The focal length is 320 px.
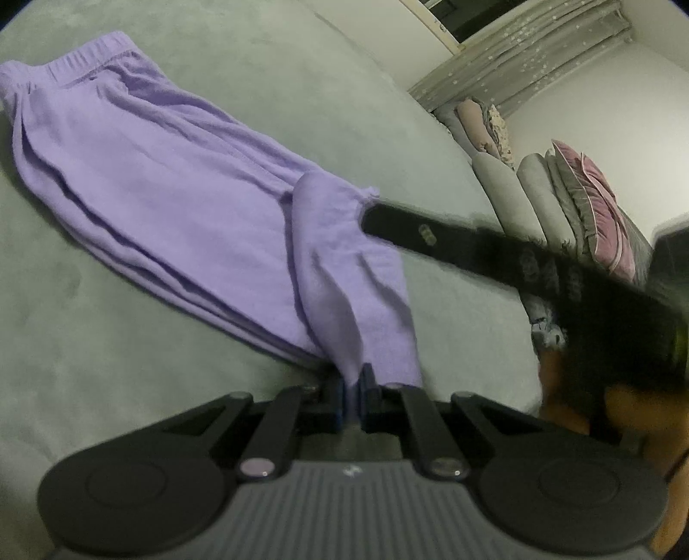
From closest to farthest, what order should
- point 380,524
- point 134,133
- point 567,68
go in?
1. point 380,524
2. point 134,133
3. point 567,68

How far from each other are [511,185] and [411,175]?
0.919m

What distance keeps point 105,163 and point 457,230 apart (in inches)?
6.45

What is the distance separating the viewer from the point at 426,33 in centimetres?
171.5

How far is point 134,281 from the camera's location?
0.341 ft

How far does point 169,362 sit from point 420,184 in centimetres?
44.9

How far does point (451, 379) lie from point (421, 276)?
10.3 cm

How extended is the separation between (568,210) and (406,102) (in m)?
0.774

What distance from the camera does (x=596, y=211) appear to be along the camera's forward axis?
0.909 meters

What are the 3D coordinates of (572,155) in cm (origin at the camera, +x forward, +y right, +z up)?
(104.4, 96.0, 61.7)

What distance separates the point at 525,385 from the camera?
419 mm

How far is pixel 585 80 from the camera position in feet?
5.472

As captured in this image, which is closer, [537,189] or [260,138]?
[260,138]

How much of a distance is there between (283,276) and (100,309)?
8.8 centimetres

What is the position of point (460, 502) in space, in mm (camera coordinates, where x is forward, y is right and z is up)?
(52, 22, -42)

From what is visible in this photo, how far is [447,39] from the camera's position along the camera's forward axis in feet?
5.745

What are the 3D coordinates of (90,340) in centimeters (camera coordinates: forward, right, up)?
(8.1, -9.0, -1.5)

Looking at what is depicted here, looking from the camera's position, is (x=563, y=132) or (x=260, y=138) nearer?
(x=260, y=138)

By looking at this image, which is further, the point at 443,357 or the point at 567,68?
the point at 567,68

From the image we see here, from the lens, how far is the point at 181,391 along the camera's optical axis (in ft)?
0.331

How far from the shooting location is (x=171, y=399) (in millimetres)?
97

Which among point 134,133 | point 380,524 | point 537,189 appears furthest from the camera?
point 537,189

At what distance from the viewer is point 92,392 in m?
0.074
